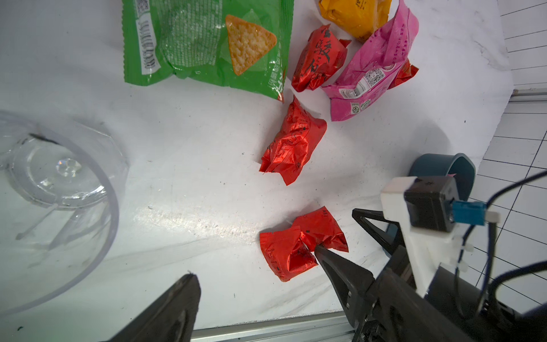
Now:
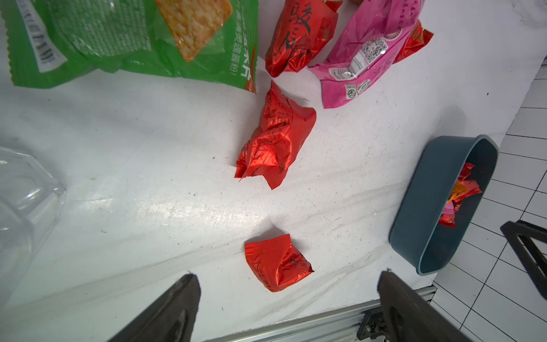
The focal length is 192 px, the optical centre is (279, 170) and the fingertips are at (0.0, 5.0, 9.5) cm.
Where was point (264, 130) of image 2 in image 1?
[287, 133]
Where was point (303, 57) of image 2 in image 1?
[319, 79]
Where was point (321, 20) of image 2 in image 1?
[337, 53]
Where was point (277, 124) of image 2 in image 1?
[298, 128]
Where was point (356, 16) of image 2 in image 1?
[360, 51]
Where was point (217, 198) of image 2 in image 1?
[241, 189]
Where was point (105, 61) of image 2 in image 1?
[183, 70]
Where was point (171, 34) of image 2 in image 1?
[230, 54]
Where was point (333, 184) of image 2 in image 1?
[335, 188]
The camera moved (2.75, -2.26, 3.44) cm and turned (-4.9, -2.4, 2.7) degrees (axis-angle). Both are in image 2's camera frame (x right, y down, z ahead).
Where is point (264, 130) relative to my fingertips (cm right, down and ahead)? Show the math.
In image 1: (287, 133)
Lens distortion: small
With the camera's turn undone = (287, 133) rotated by (4.9, 2.4, -2.7) degrees = (293, 115)
Parallax in x = 293 - 264 = 29 px
Pixels from centre = 293 - 279 = 14 px
Depth = (focal length * move right - pixels from centre * move ahead) / parallax = (192 * 2.75 - 14 * 3.44) / 29 = (528 - 48.16) / 29 = 479.84 / 29 = 16.5 cm
Right of the camera: about -1.3 cm
Down from the camera: about -3.2 cm
Offset = (right, down, depth) - fingertips = (-1.3, -3.2, 16.5) - (0.0, 5.0, 9.5) = (-1.3, -8.2, 7.0) cm
Between the fingers? no
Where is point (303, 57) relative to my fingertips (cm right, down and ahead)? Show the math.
In image 1: (319, 79)
Lens distortion: small
With the camera's turn undone = (319, 79) rotated by (4.9, 2.4, -2.7) degrees = (325, 55)
Parallax in x = 325 - 303 = 22 px
Pixels from centre = 325 - 279 = 46 px
Depth = (focal length * move right - pixels from centre * move ahead) / parallax = (192 * 2.75 - 46 * 3.44) / 22 = (528 - 158.24) / 22 = 369.76 / 22 = 16.8 cm
Right of the camera: about 2.2 cm
Down from the camera: about -9.3 cm
Offset = (right, down, depth) - fingertips = (2.2, -9.3, 16.8) - (0.0, 5.0, 9.5) = (2.2, -14.3, 7.3) cm
Between the fingers? no
